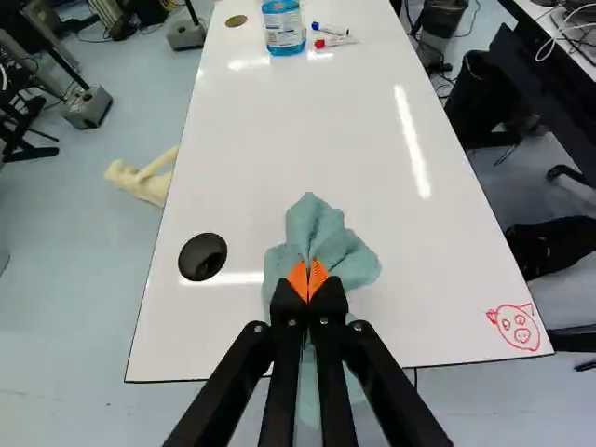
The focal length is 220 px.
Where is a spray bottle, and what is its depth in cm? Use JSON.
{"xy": [284, 26], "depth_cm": 55.2}
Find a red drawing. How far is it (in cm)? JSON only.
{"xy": [519, 328], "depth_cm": 29.2}
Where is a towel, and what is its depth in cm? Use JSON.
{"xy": [321, 231], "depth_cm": 20.3}
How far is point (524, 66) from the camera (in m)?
0.666
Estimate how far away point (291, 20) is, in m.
0.543
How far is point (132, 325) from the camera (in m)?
1.106
